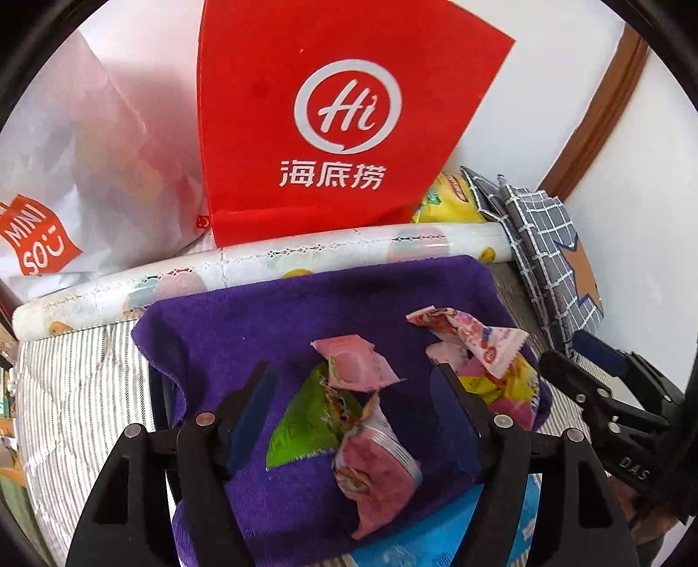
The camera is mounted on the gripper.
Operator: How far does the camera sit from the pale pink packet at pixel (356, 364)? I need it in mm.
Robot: 179 millimeters.
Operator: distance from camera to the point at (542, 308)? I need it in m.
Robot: 0.303 meters.
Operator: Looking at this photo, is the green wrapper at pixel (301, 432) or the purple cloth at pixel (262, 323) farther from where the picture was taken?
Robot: The purple cloth.
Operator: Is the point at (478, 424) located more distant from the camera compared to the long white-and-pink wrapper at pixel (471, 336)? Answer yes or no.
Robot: No.
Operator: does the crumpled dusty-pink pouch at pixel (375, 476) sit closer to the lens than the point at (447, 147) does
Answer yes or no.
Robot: Yes.
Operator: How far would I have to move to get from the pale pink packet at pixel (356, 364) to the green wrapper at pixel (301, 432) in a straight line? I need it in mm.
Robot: 59 millimeters.
